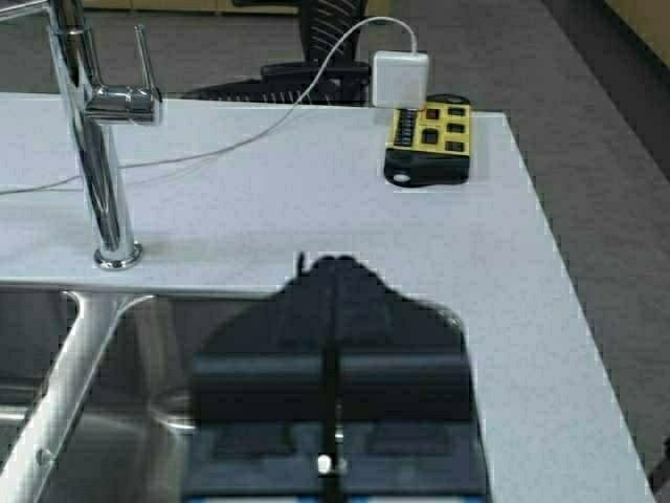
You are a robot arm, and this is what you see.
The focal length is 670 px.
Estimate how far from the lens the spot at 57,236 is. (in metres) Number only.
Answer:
0.77
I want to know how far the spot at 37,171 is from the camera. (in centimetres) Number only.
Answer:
89
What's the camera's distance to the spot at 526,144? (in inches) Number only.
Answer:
112
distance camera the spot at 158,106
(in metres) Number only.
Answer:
0.64
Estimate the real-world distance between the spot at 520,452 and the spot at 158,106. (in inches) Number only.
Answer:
18
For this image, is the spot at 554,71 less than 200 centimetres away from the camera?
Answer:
no
